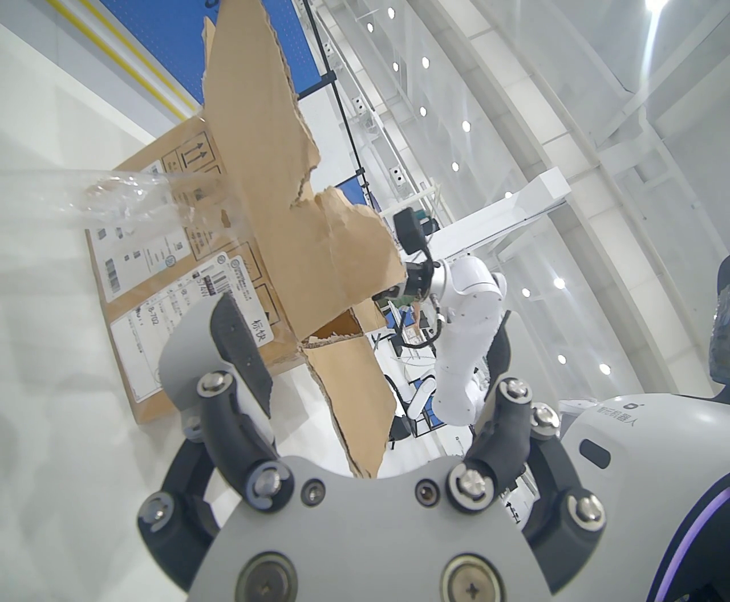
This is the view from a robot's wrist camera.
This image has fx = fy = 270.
The distance from the camera to point (137, 312) comes out to 0.23 metres.
For point (276, 356) versus point (389, 168), closer to the camera is point (276, 356).
Taking depth into account, point (540, 44) and point (389, 168) are 3.70 metres apart.
The camera is separated from point (464, 184) by 6.36 metres.
